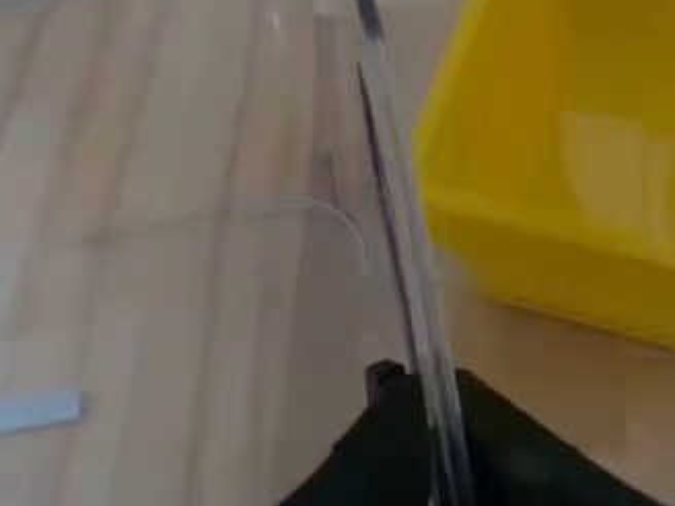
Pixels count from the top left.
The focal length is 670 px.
depth to the spot at x=466, y=404: 9.0 cm
depth at the spot at x=451, y=235: 12.7 cm
the spot at x=157, y=288 z-depth: 20.1 cm
depth to the spot at x=400, y=504: 6.2 cm
farthest of the spot at x=70, y=177 and the spot at x=569, y=492: the spot at x=70, y=177
